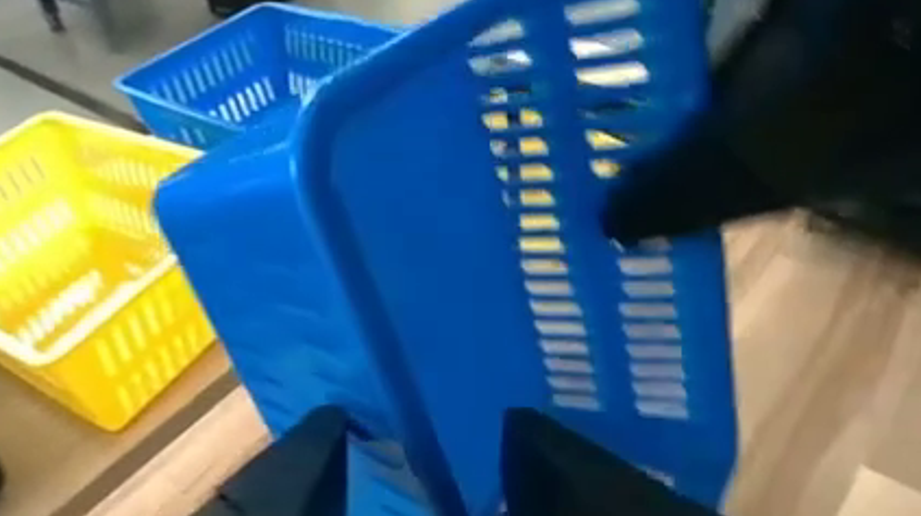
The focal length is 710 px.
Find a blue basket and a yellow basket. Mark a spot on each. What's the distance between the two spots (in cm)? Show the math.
Blue basket: at (234, 75), depth ~ 39.4 cm
Yellow basket: at (22, 247), depth ~ 35.0 cm
Difference across the image ~ 14.0 cm
Depth difference = 39.4 - 35.0 = 4.4 cm
Distance = sqrt(difference across the image**2 + depth difference**2) = sqrt(14.0**2 + 4.4**2) = 14.7 cm
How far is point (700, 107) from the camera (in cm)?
14.5
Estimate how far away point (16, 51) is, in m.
3.372
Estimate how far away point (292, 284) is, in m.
0.098
